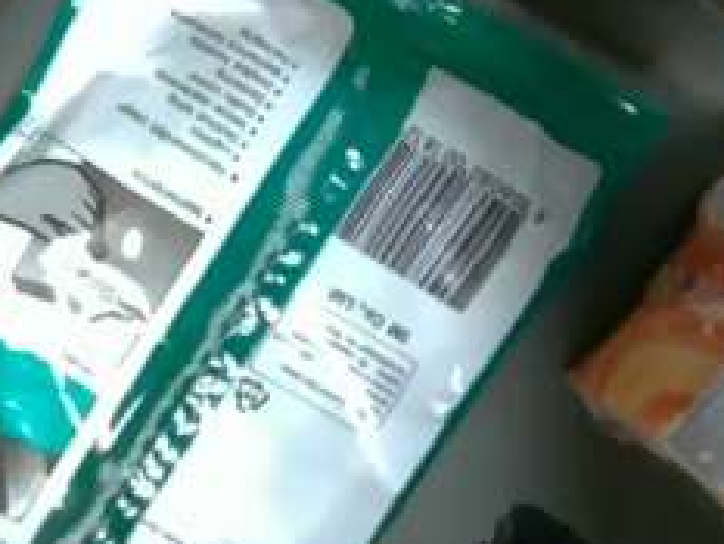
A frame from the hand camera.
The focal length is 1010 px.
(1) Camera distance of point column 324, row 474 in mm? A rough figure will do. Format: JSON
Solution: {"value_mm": 254}
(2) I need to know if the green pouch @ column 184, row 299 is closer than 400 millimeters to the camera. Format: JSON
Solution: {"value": true}
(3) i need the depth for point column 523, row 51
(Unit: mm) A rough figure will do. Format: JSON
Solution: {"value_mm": 246}
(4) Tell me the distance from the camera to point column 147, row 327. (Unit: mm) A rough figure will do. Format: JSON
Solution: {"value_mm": 238}
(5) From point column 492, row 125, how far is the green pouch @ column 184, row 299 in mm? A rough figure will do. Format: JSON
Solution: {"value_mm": 82}
